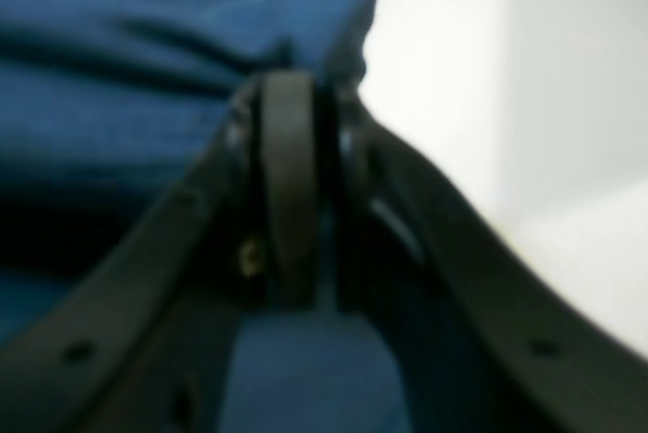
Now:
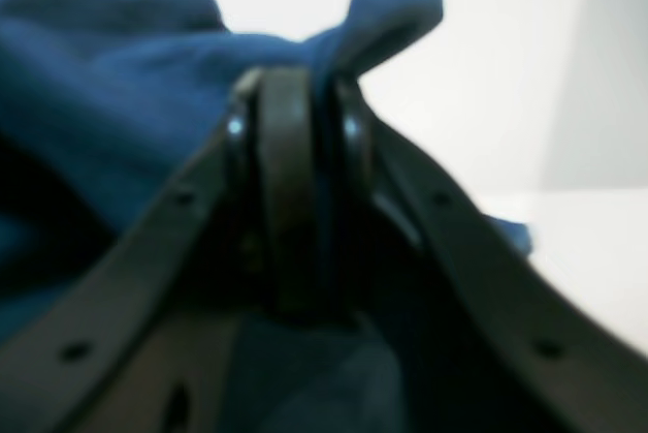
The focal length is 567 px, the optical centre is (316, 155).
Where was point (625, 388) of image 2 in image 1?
on the gripper
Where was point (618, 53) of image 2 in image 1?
out of view
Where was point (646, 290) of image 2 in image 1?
out of view
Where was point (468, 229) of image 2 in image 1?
on the gripper
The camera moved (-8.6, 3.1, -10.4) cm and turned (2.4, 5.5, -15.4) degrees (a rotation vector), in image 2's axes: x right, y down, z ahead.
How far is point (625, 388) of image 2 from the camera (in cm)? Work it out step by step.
Match in image 1: it moves with the camera, so can't triangulate
Depth by eye ~ 5.1 cm
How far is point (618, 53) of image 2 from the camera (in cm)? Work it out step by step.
Match in image 1: out of view, so can't triangulate
Depth by eye ~ 36.6 cm
